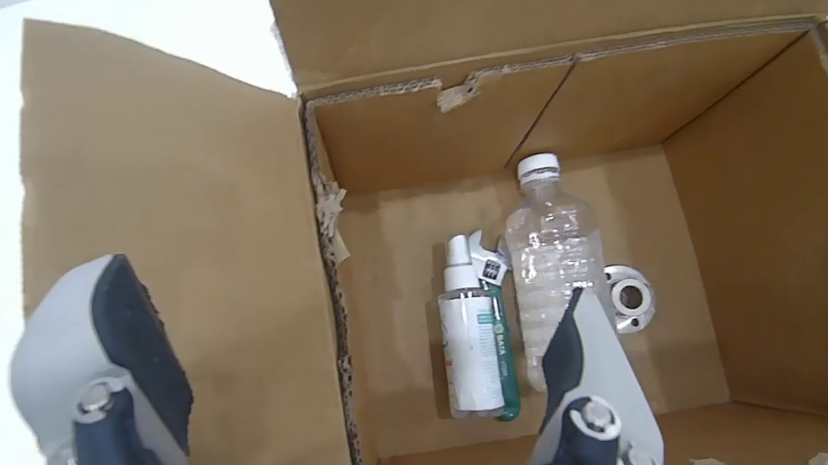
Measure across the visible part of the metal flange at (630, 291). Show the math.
Real size ≈ 5.3 cm
Endpoints: (624, 266), (640, 331)
Size in the image = √((640 - 624)² + (331 - 266)²) = 67 px
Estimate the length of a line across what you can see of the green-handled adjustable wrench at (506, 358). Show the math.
Real size ≈ 13.0 cm
Endpoints: (488, 249), (516, 417)
Size in the image = √((516 - 488)² + (417 - 249)²) = 170 px
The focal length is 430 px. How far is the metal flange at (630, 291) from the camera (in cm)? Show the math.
Distance = focal length · real size / size in the image = 430 · 5.3 / 67 = 34.0 cm
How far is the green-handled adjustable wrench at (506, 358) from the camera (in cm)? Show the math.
Distance = focal length · real size / size in the image = 430 · 13.0 / 170 = 32.9 cm
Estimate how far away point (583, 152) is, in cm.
35.3
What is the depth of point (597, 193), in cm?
35.5
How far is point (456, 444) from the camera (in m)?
0.33
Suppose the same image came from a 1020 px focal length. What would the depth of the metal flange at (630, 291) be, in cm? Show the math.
Distance = focal length · real size / size in the image = 1020 · 5.3 / 67 = 80.7 cm
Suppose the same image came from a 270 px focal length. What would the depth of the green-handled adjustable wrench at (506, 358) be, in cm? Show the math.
Distance = focal length · real size / size in the image = 270 · 13.0 / 170 = 20.6 cm
